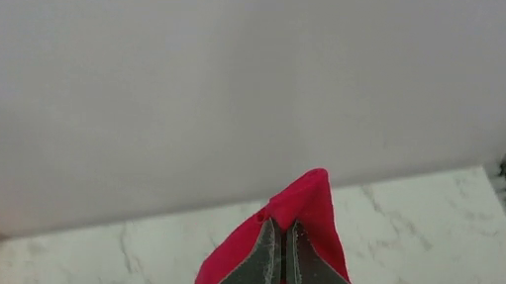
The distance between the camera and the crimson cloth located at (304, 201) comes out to 14 cm.
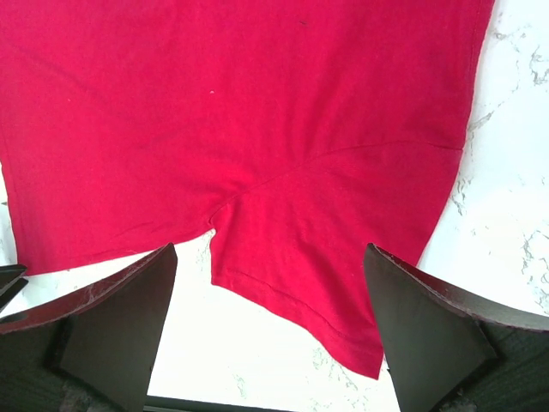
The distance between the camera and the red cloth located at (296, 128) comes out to 26 cm.
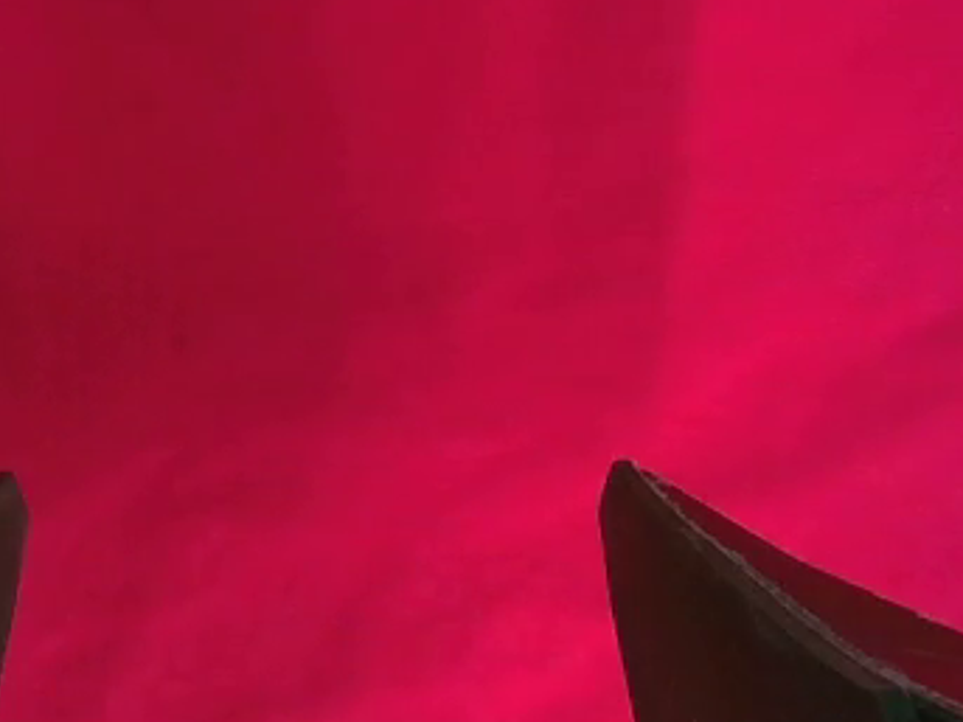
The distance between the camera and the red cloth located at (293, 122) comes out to 16 cm.
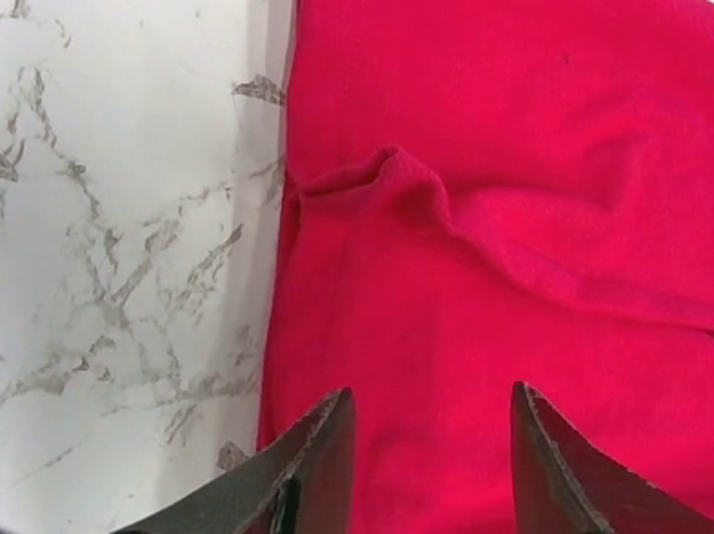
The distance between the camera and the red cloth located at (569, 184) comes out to 23 cm.
